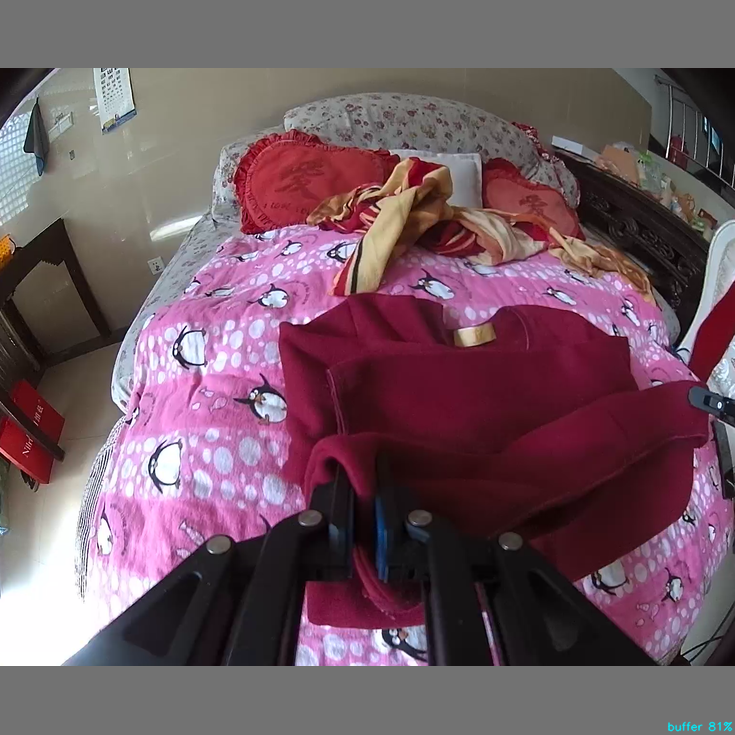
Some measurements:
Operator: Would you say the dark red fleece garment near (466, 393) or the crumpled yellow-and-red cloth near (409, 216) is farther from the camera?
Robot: the crumpled yellow-and-red cloth
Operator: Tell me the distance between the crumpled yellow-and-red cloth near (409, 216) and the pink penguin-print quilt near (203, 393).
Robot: 0.317 m
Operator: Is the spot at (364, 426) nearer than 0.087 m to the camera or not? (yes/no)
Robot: no
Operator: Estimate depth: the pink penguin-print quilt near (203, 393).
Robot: 0.258 m
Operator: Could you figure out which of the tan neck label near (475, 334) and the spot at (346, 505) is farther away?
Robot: the tan neck label near (475, 334)
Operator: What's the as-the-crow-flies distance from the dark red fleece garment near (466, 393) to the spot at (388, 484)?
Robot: 0.167 m
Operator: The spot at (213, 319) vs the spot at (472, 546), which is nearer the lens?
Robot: the spot at (472, 546)
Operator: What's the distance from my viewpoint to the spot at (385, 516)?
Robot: 0.076 m
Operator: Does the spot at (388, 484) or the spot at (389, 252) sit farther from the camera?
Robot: the spot at (389, 252)
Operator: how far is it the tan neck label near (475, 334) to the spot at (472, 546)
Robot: 0.250 m
